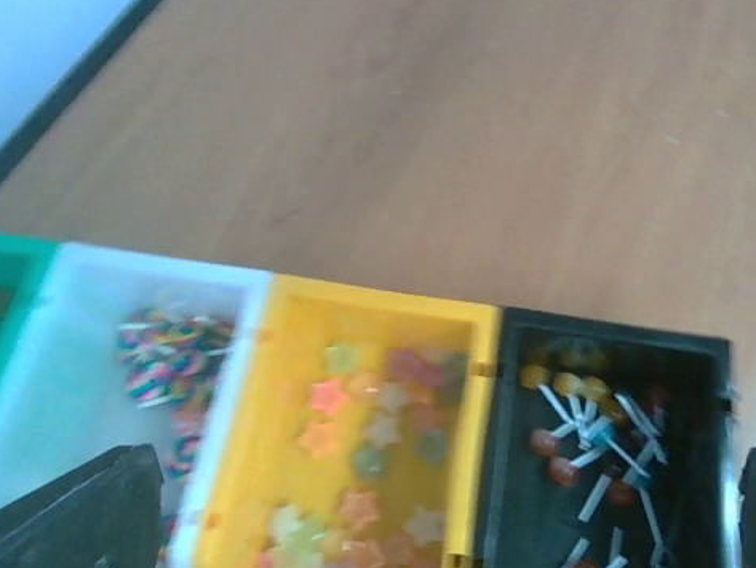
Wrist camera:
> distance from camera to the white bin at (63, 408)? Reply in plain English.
Approximately 0.330 m.
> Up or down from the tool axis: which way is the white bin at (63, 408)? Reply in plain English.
Move the gripper down.
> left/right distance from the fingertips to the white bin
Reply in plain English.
0.206 m to the left, approximately.
